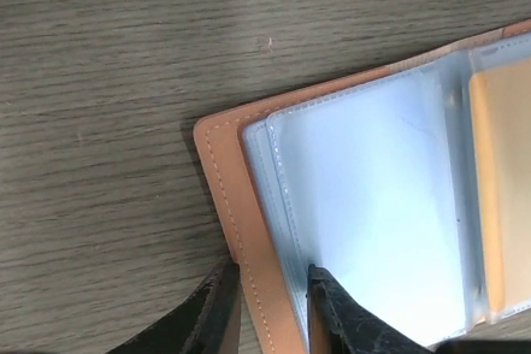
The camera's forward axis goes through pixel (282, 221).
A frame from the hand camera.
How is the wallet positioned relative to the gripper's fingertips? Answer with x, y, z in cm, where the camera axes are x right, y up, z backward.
(4.8, 3.2, -0.2)
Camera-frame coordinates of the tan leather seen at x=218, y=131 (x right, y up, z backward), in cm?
(-1.8, 2.5, -13.4)
